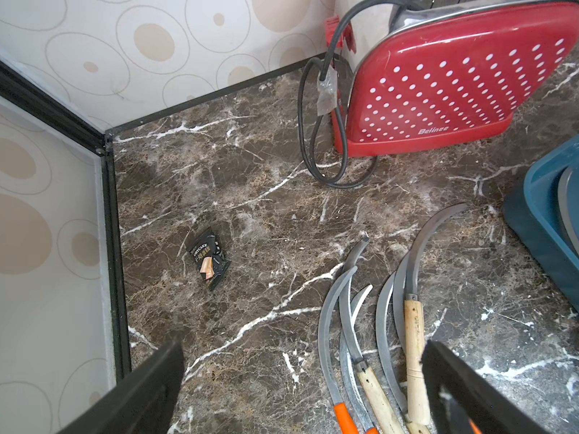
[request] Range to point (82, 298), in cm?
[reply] 41.8 cm
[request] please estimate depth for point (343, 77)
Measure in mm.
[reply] 322 mm
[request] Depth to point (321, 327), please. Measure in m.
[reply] 0.344 m
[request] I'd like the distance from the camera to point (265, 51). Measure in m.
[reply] 0.483 m
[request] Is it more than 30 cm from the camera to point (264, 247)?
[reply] yes
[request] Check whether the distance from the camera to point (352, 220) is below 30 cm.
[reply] no
